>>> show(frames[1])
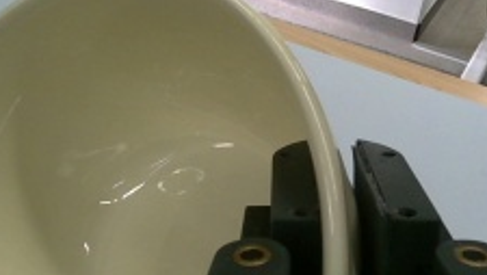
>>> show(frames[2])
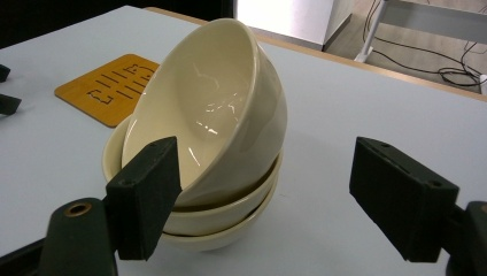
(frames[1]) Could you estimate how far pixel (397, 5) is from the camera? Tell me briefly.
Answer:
I'd estimate 182.9 cm.
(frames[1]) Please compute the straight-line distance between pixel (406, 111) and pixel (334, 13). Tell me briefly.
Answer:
~169.6 cm
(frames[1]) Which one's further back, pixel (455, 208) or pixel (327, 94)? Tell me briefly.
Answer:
Pixel (327, 94) is further.
